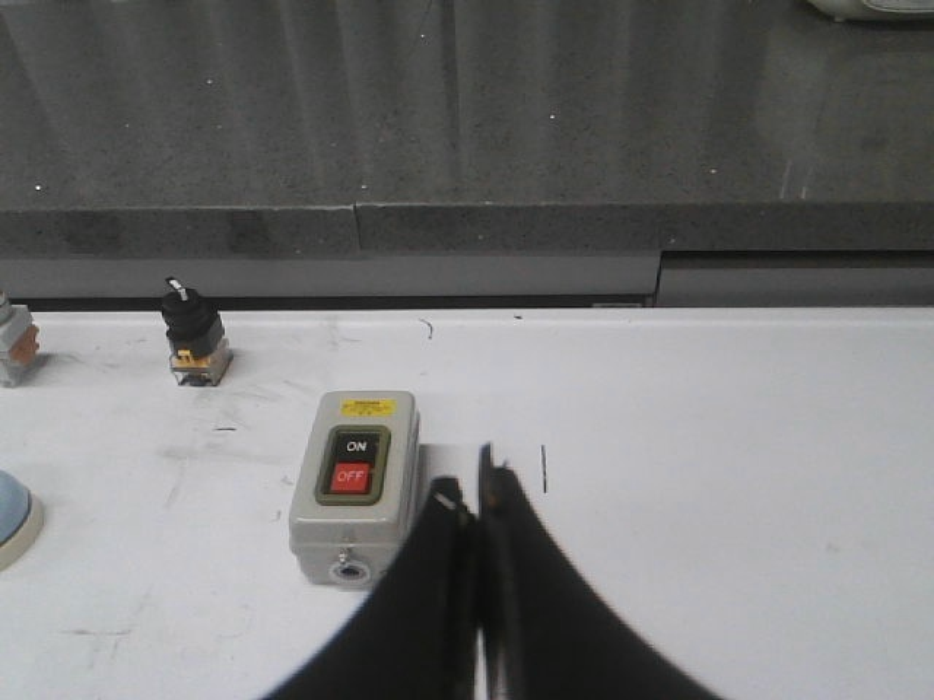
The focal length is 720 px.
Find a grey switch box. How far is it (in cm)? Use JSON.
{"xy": [352, 514], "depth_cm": 34.6}
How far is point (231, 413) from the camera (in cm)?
47.7
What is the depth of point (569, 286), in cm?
55.9
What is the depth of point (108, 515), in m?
0.413
